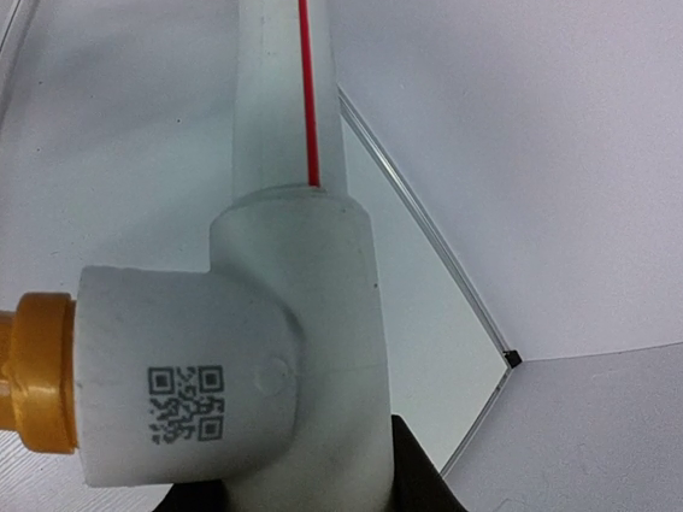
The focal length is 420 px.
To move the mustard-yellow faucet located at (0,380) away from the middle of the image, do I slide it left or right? left
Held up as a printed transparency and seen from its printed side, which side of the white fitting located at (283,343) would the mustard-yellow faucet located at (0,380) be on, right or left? left
